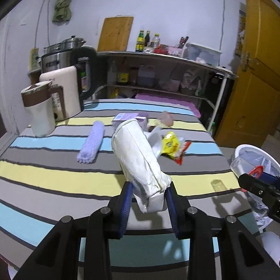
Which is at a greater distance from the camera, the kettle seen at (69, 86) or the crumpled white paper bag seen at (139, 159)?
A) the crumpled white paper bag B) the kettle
B)

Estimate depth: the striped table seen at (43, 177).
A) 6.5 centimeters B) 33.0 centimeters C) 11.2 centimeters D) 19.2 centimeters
D)

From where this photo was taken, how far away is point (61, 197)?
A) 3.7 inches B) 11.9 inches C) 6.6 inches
C)

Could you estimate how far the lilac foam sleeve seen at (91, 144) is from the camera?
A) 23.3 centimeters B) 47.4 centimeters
A)

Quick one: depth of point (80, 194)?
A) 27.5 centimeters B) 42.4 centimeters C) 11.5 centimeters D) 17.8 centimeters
D)

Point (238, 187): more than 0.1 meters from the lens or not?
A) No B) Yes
B)

